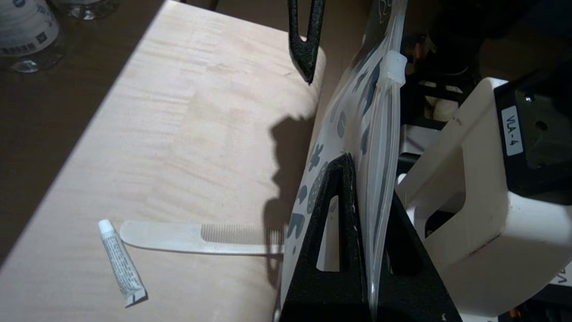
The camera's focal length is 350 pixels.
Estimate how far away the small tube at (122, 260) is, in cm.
28.2
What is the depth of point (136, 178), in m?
0.31
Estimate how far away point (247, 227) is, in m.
0.31
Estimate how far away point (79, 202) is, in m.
0.29
